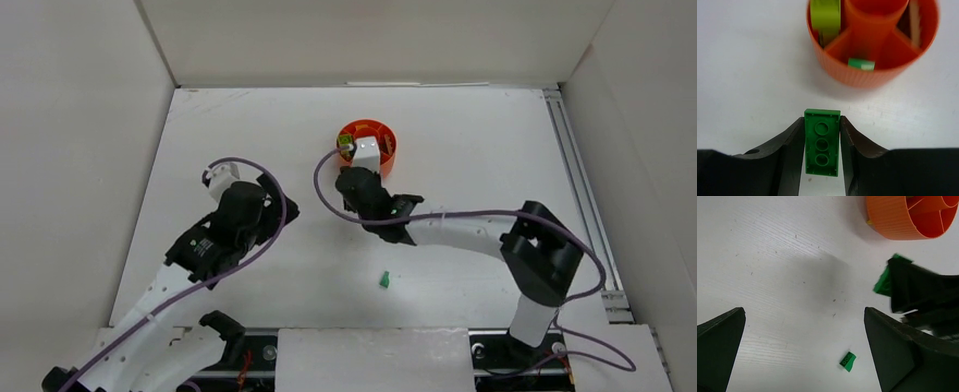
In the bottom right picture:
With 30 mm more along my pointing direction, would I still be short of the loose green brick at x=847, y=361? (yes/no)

Yes

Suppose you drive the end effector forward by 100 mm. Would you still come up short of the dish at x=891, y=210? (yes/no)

Yes

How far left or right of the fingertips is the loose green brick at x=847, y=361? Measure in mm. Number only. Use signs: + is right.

+76

